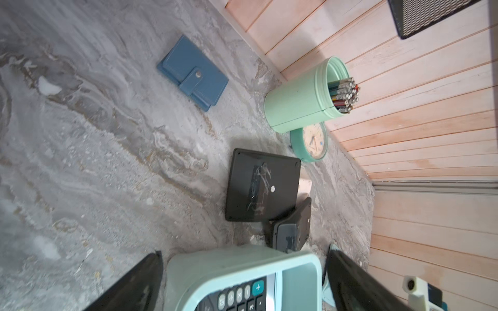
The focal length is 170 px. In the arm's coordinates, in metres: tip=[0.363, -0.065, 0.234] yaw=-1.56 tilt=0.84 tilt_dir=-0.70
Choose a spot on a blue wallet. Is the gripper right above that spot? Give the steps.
Blue wallet: at (185, 65)
Spot straight below the gripper: (160, 210)
Offset right in the picture ≈ 0.021 m
Offset up in the picture ≈ 0.224 m
Picture right, in the arm's axes = (cos(yaw), sin(yaw)) = (cos(-1.56), sin(-1.56)) = (0.011, -1.000)
Picture up, in the arm's axes = (-sin(yaw), cos(yaw)) = (1.000, 0.011)
Move = offset right × picture right + offset up × picture up = 0.021 × (0.011, -1.000) + 0.224 × (1.000, 0.011) = (0.224, -0.019) m
Target = tip + move = (0.363, -0.065) + (0.224, -0.019) = (0.587, -0.084) m
Length of the move = √(0.224² + (-0.019)²) = 0.225 m
Lined up (within 0.02 m)? 0.225 ≥ 0.02, so no
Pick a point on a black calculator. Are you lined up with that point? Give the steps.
Black calculator: at (244, 297)
Spot straight below the gripper: (160, 210)
Offset right in the picture ≈ 0.096 m
Offset up in the picture ≈ -0.108 m
Picture right, in the arm's axes = (cos(yaw), sin(yaw)) = (cos(-1.56), sin(-1.56)) = (0.011, -1.000)
Picture up, in the arm's axes = (-sin(yaw), cos(yaw)) = (1.000, 0.011)
Move = offset right × picture right + offset up × picture up = 0.096 × (0.011, -1.000) + (-0.108) × (1.000, 0.011) = (-0.107, -0.097) m
Target = tip + move = (0.363, -0.065) + (-0.107, -0.097) = (0.256, -0.162) m
Length of the move = √((-0.107)² + (-0.097)²) = 0.144 m
Lined up (within 0.02 m)? 0.144 ≥ 0.02, so no
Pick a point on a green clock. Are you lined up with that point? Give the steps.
Green clock: at (308, 138)
Spot straight below the gripper: (160, 210)
Offset right in the picture ≈ 0.333 m
Offset up in the picture ≈ 0.144 m
Picture right, in the arm's axes = (cos(yaw), sin(yaw)) = (cos(-1.56), sin(-1.56)) = (0.011, -1.000)
Picture up, in the arm's axes = (-sin(yaw), cos(yaw)) = (1.000, 0.011)
Move = offset right × picture right + offset up × picture up = 0.333 × (0.011, -1.000) + 0.144 × (1.000, 0.011) = (0.148, -0.331) m
Target = tip + move = (0.363, -0.065) + (0.148, -0.331) = (0.511, -0.396) m
Length of the move = √(0.148² + (-0.331)²) = 0.363 m
Lined up (within 0.02 m)? 0.363 ≥ 0.02, so no
